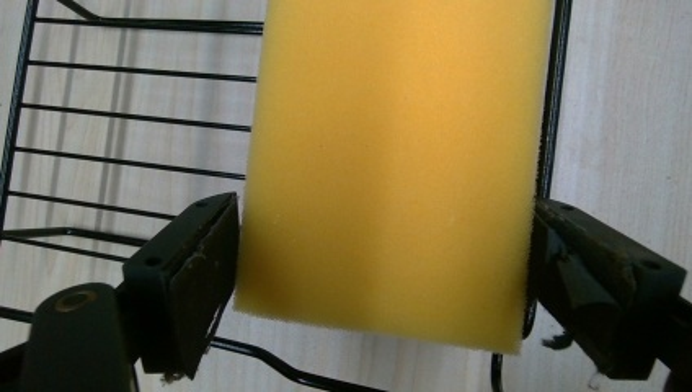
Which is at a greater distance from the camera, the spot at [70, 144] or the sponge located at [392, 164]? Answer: spot at [70, 144]
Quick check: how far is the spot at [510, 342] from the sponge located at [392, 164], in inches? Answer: 2
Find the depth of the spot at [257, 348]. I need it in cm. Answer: 16
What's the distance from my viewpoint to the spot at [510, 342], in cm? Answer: 8
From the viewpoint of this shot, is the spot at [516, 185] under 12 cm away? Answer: yes
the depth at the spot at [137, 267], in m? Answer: 0.06
